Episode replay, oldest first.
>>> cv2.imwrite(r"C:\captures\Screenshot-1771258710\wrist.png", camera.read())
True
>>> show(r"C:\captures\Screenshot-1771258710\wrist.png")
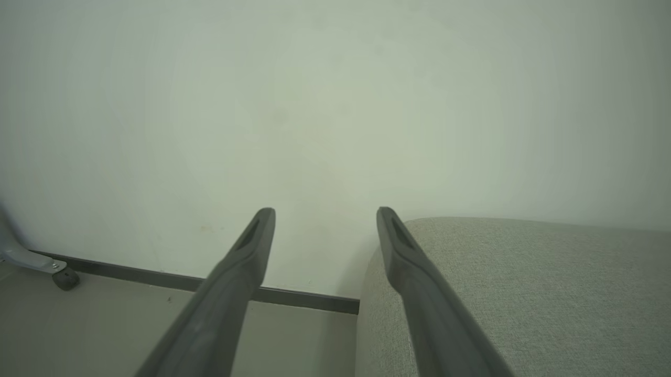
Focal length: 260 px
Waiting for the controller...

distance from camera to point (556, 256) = 290 millimetres
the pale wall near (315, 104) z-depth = 398 millimetres
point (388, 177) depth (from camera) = 437 millimetres
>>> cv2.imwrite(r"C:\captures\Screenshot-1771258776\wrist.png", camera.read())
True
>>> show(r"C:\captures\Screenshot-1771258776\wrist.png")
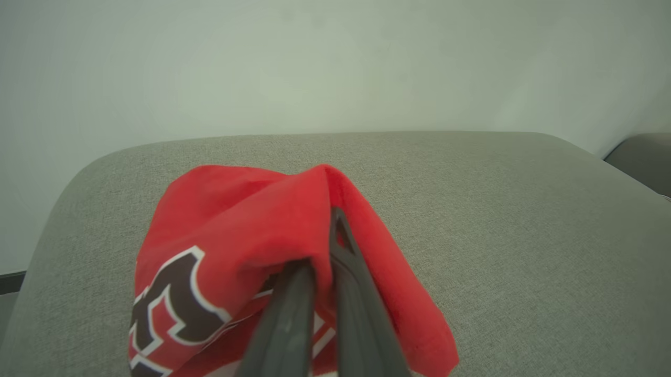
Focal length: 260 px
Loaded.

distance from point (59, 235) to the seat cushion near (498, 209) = 387 millimetres
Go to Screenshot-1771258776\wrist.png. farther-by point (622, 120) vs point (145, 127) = 288 millimetres
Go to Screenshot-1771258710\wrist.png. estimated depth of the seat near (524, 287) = 248 millimetres
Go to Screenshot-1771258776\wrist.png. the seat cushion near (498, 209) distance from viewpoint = 272 millimetres
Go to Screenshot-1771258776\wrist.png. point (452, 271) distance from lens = 200 millimetres
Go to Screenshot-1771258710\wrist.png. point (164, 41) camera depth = 385 millimetres
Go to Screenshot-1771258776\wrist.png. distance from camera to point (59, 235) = 180 millimetres
